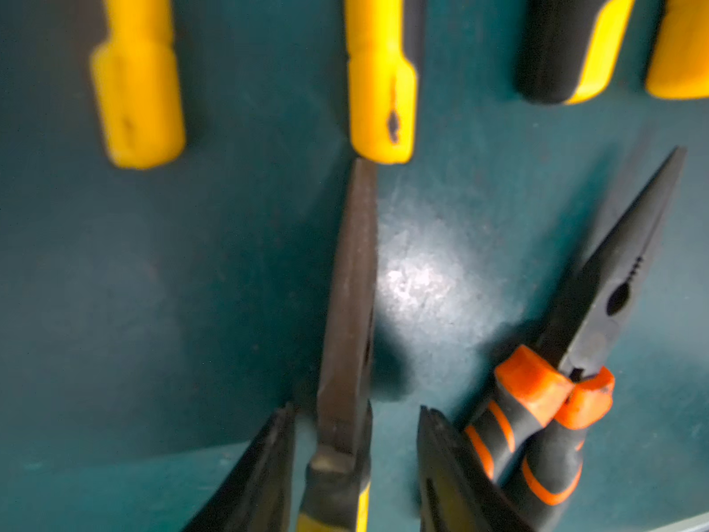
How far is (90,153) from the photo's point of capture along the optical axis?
0.060 metres

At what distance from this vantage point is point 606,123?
3.21 inches

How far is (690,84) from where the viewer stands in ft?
0.231

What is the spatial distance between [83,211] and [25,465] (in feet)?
0.249

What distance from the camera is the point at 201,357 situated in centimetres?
8.4

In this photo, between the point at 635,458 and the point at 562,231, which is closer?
the point at 562,231

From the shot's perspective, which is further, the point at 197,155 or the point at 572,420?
the point at 572,420

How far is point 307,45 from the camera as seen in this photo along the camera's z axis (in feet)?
0.199

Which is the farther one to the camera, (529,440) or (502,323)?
(529,440)

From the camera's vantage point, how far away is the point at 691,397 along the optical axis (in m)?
0.151

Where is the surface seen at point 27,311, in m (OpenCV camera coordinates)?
(-0.076, 0.010, 0.070)

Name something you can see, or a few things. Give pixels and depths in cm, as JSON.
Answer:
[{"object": "long-nosed yellow pliers", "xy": [346, 299], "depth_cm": 6.9}]

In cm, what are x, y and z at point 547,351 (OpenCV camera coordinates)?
(6.6, 2.7, 10.2)

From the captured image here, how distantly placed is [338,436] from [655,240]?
104mm

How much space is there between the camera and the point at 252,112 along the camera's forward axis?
0.063 meters

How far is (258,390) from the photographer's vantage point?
0.303 feet

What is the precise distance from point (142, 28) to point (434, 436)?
0.099m

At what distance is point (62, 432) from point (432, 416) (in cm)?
10.4
